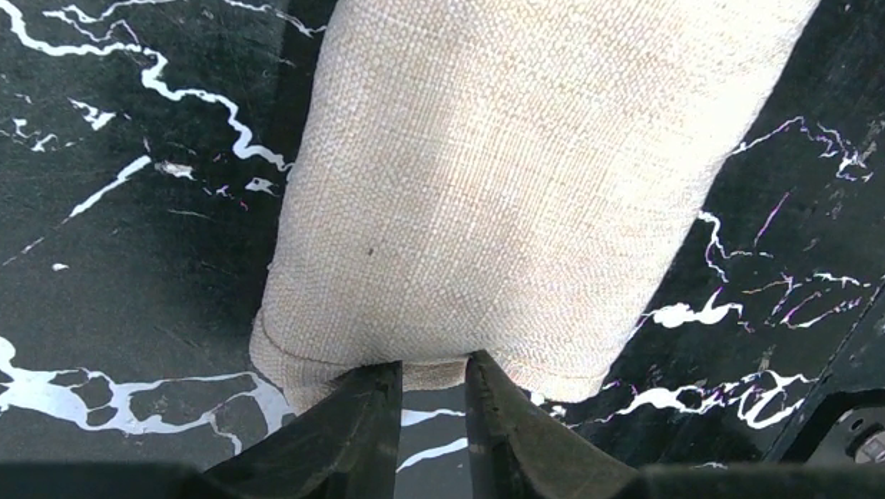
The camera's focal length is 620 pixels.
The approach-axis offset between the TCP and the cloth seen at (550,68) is 1 centimetre.
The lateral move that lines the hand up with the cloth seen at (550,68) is 2 centimetres right.
